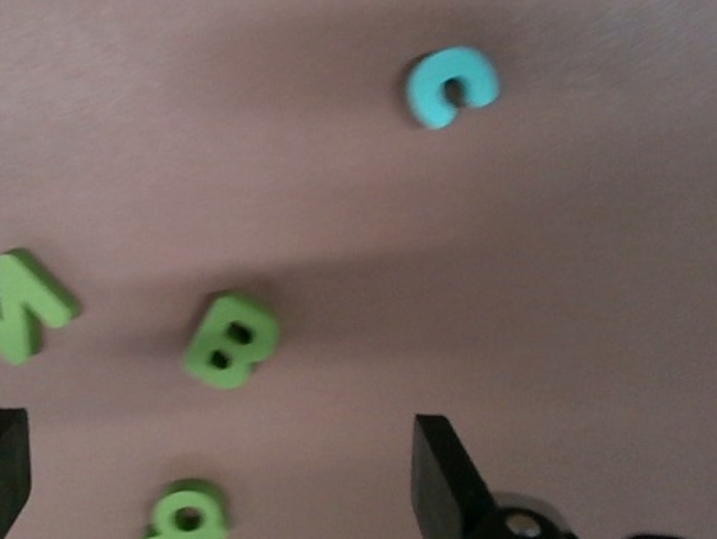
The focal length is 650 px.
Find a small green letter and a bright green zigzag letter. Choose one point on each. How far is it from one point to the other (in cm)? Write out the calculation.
Small green letter: at (187, 512), depth ≈ 24.0 cm
Bright green zigzag letter: at (5, 314), depth ≈ 22.1 cm
Offset across the image ≈ 9.7 cm
Depth offset = 24.0 − 22.1 = 1.9 cm
Total distance = √(offset across the image² + depth offset²) = √(9.7² + 1.9²) = 9.9 cm
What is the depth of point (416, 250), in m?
0.22
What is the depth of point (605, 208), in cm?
21.5
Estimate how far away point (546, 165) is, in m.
0.21
